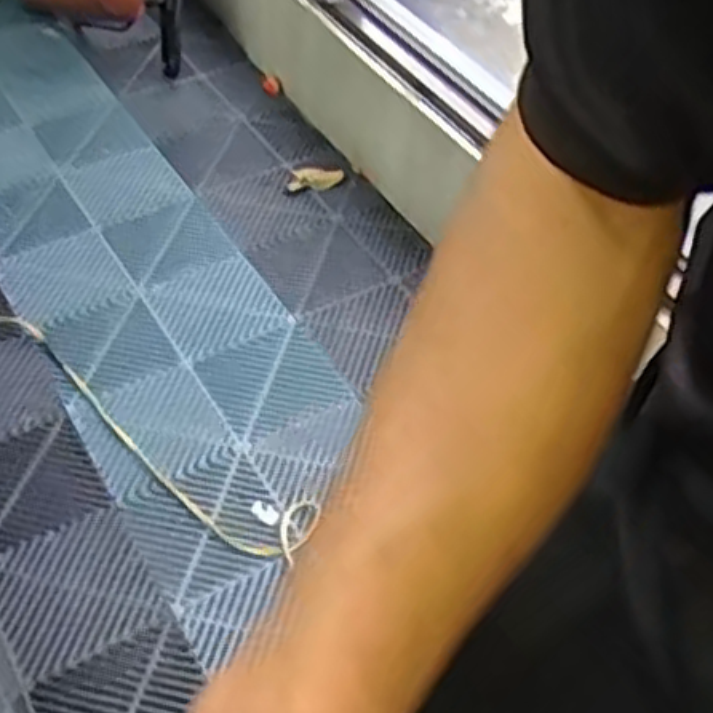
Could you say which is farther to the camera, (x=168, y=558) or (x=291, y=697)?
(x=168, y=558)

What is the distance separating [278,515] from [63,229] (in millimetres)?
683

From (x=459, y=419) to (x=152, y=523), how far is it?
1.157 metres

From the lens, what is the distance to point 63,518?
4.630ft

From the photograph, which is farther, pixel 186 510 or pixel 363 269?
pixel 363 269

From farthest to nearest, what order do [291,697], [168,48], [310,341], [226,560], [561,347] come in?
[168,48], [310,341], [226,560], [561,347], [291,697]

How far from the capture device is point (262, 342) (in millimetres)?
1638

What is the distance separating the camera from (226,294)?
170.3 cm

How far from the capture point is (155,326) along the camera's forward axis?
1.661 metres

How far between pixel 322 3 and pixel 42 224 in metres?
0.627

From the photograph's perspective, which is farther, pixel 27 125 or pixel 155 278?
pixel 27 125

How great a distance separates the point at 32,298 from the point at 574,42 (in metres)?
1.454

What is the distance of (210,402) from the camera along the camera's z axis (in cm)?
156.0

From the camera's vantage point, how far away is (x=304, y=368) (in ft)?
5.280

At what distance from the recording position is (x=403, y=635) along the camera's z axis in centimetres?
30.7

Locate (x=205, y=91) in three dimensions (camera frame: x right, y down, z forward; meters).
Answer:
(-0.293, -0.512, 2.001)

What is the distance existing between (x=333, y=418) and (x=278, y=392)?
3.93 inches

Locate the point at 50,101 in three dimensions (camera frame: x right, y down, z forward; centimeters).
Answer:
(-58.0, -48.3, 196.1)

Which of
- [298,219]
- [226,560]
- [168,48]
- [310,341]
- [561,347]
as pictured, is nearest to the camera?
[561,347]

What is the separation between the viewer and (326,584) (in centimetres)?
31.9

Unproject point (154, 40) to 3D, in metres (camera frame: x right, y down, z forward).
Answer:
(-0.406, -0.634, 2.071)

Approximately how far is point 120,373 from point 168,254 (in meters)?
0.253

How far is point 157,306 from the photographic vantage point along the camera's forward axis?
1.679 m
